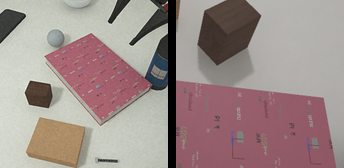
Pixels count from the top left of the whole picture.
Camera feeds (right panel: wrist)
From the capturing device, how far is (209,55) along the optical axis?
30.8 centimetres

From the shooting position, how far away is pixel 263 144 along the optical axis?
0.808 ft

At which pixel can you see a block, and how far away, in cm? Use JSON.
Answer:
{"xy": [227, 28], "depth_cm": 27.2}

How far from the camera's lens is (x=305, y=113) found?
27.8 cm

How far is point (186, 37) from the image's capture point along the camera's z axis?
314 millimetres
